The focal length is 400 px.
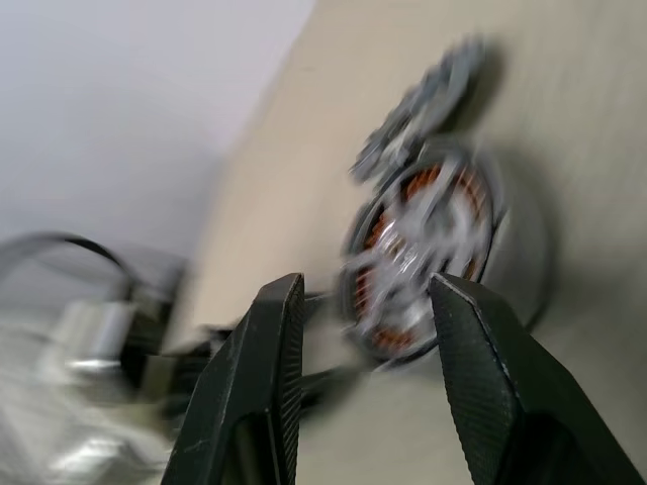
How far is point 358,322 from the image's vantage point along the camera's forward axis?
0.562 ft

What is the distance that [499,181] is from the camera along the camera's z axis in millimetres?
128

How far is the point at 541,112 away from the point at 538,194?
3.7 cm

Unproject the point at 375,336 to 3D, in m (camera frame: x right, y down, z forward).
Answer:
(0.023, 0.037, 0.159)

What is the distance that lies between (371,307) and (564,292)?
7.4 cm

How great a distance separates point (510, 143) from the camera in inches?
6.28

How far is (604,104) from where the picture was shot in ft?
0.419

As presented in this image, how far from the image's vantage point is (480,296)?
79 mm

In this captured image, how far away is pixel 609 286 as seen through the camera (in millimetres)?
107

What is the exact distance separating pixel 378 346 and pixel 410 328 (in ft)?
0.057

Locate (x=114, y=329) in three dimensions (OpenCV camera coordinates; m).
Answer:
(-0.104, 0.044, 0.203)

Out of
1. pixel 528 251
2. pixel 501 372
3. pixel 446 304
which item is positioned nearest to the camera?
pixel 501 372

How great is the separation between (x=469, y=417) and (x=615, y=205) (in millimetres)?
81

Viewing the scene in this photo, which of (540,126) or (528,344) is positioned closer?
(528,344)

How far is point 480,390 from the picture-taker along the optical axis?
0.228 feet

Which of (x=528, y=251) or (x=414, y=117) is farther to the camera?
(x=414, y=117)

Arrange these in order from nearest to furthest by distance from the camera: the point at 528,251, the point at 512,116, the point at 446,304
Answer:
the point at 446,304 → the point at 528,251 → the point at 512,116

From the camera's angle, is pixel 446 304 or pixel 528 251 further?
pixel 528 251

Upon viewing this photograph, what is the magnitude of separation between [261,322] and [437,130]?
0.162 meters

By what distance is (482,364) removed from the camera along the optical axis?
0.069 m

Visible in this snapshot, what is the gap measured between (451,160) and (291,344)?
0.107 metres

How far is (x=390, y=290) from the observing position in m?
0.162

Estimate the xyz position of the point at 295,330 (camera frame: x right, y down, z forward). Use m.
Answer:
(-0.005, 0.017, 0.080)
